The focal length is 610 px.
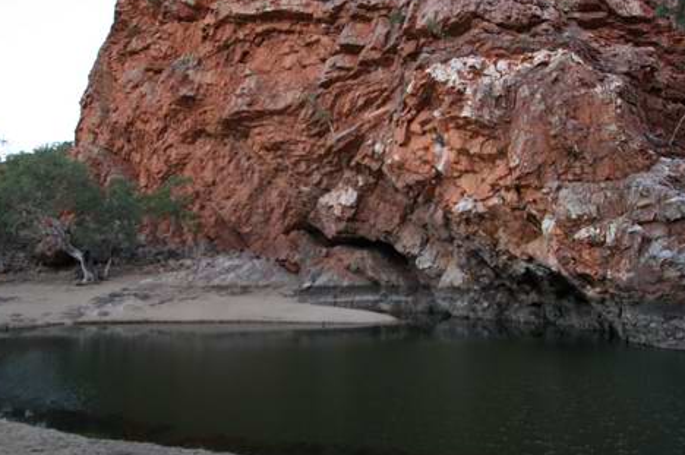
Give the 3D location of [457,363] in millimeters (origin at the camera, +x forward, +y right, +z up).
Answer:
(20338, 3805, -4499)

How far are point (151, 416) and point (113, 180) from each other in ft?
88.6

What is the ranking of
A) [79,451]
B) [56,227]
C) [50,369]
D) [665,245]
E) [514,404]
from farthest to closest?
[56,227], [665,245], [50,369], [514,404], [79,451]

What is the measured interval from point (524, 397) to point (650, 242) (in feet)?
37.5

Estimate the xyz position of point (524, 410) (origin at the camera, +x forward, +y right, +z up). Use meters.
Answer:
(14.55, 4.31, -4.32)

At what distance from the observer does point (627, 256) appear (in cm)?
2404

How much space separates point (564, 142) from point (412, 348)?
432 inches

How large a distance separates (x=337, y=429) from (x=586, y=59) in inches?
866

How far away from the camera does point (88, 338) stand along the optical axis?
2505 centimetres

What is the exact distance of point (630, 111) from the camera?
26093 mm

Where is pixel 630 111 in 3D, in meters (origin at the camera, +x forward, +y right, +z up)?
(26.09, 12.33, 4.97)

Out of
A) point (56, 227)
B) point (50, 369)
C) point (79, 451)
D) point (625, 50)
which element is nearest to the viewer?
point (79, 451)

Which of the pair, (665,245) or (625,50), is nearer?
(665,245)

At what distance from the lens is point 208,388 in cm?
1685

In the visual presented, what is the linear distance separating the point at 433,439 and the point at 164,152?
32.6 m

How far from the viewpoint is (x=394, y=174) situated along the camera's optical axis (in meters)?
31.8

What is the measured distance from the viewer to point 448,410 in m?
14.6

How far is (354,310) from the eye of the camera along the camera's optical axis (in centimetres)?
3083

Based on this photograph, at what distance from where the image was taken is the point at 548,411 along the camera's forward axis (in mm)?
14385

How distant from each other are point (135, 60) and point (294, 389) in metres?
32.7

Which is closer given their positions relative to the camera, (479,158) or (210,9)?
(479,158)

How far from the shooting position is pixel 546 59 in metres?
27.6

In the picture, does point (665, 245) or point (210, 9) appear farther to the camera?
point (210, 9)
